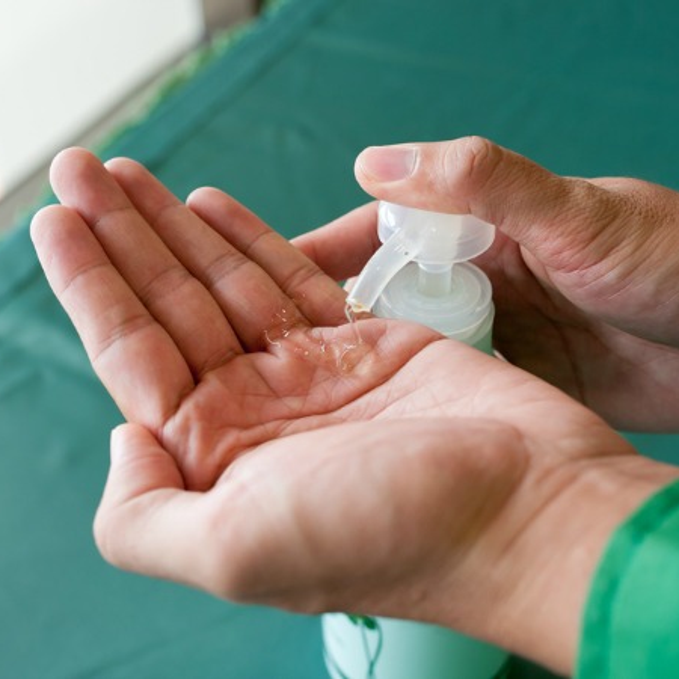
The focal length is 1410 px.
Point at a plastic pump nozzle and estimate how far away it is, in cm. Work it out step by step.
Position in the image: (418, 248)
Endpoints: (346, 299), (486, 222)
Apparent size = sqrt((486 - 346)^2 + (299 - 222)^2) = 160 px
Actual size ≈ 4.5 cm
Depth = focal length * actual size / apparent size = 1410 * 4.5 / 160 = 39.7 cm
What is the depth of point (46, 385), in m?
0.50
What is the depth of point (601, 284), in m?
0.43
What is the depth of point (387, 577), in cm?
34.3
